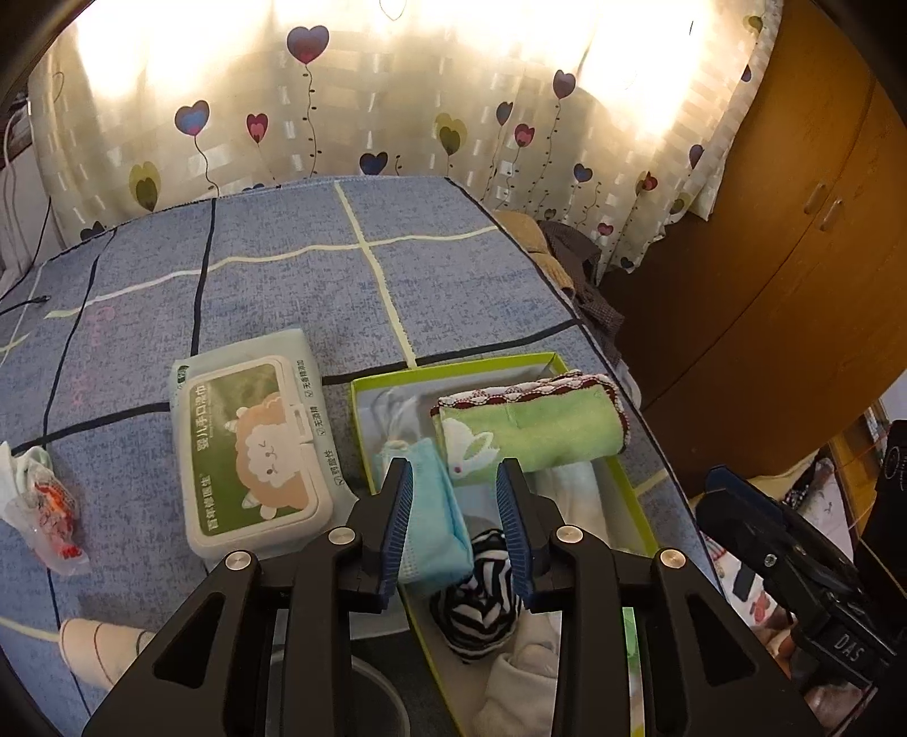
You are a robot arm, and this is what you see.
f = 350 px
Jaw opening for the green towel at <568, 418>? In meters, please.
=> Something like 0.051 meters.
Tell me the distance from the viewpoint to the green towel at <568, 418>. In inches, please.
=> The depth is 7.7 inches.
